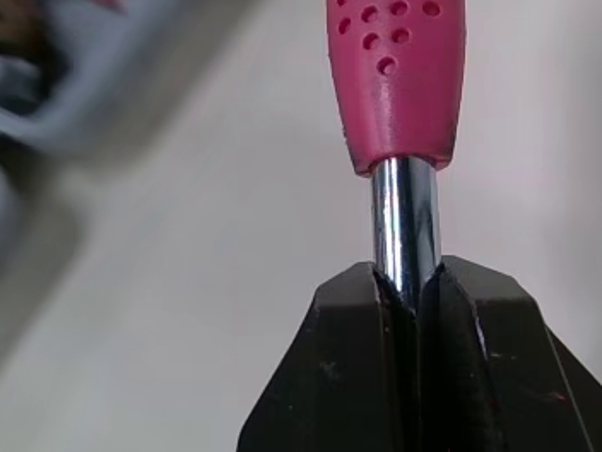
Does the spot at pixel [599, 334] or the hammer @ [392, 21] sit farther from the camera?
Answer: spot at pixel [599, 334]
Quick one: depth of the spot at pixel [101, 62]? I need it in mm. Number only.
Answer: 201
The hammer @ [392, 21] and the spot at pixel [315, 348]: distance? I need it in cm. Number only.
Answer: 5.6
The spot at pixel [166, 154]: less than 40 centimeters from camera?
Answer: yes
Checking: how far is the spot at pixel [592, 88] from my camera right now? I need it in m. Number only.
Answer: 0.191
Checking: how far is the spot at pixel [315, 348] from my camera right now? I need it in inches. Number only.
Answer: 2.8
